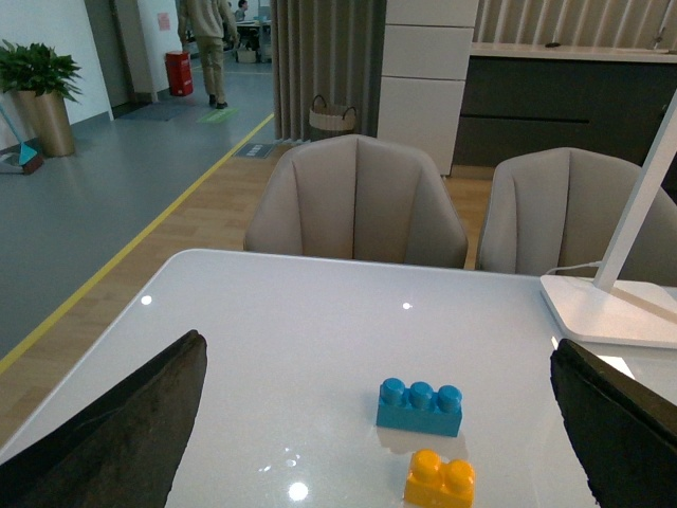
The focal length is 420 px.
The in-plane displacement between the gripper axis and the blue brick located at (420, 406) amounts to eight centimetres to the right and thirty-one centimetres down.
The in-plane displacement between the gripper axis and the yellow block located at (441, 479) amounts to nine centimetres to the right and thirty-one centimetres down.
The camera is separated from the blue brick located at (420, 406) by forty-seven centimetres.
The along-axis distance from the fingertips to the yellow block located at (441, 479) works out to sixteen centimetres.
